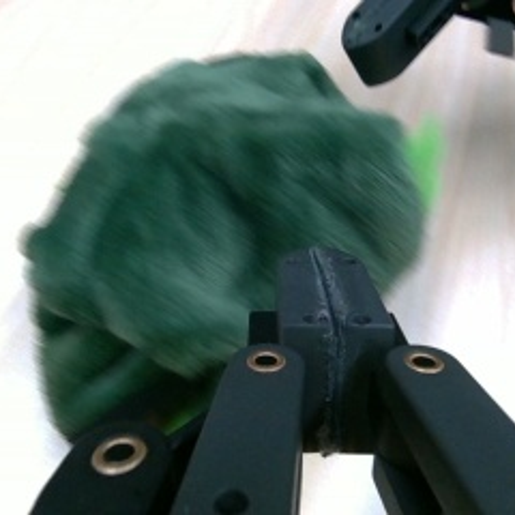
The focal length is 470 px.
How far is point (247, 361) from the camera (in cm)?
7.2
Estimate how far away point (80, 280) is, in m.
0.144
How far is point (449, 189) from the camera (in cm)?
25.3
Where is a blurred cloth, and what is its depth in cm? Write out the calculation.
Pixel: (228, 202)
Edges: (39, 325), (377, 114)
Size in the image = √((377 − 39)² + (325 − 114)²) = 398 px
Physical size ≈ 13.6 cm
Distance = focal length × physical size ÷ size in the image = 470 × 13.6 ÷ 398 = 16.1 cm
